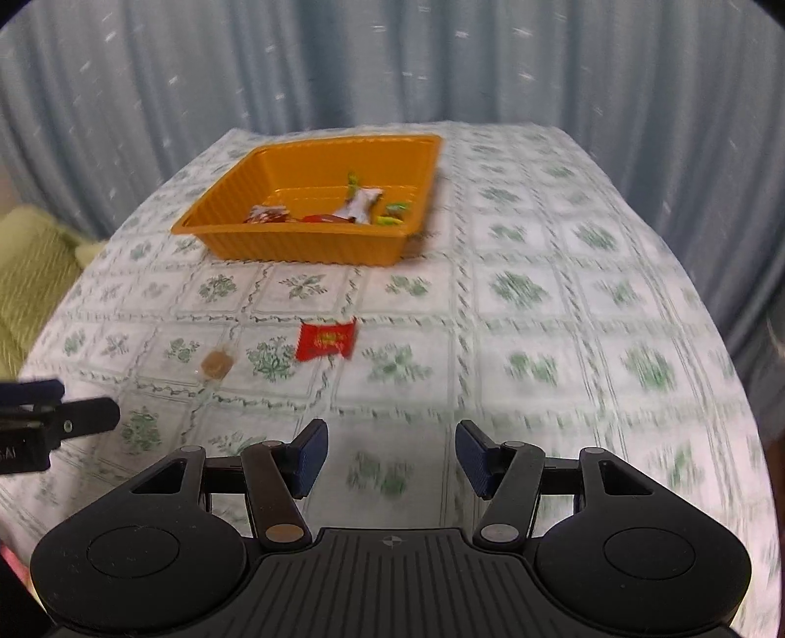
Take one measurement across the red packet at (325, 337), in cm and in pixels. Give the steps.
Real size ≈ 2.5 cm
Edge pixels: (324, 324), (327, 355)
Size in the image = sqrt((327 - 324)^2 + (355 - 324)^2) = 31 px
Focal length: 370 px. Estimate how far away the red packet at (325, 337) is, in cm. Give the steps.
Depth = focal length * real size / size in the image = 370 * 2.5 / 31 = 29.8 cm
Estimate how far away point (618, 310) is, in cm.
28.2
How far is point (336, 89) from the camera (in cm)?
69.9
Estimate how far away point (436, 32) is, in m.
0.55
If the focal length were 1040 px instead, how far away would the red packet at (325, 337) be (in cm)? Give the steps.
Depth = focal length * real size / size in the image = 1040 * 2.5 / 31 = 83.9 cm
